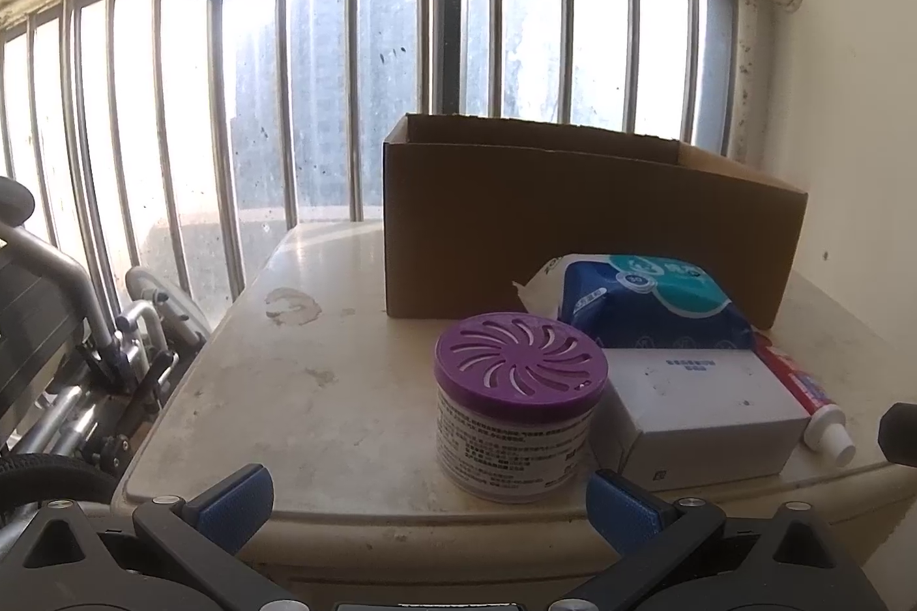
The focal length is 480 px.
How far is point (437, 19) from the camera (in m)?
1.005
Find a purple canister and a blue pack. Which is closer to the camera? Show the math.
Purple canister: pixel (520, 382), depth ≈ 20.3 cm
Blue pack: pixel (625, 299), depth ≈ 26.0 cm
Depths: 20.3 < 26.0
Closer to the camera: purple canister
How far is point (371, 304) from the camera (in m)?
0.402
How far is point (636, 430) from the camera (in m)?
0.201
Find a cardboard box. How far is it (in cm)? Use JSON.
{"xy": [484, 199], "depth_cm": 31.7}
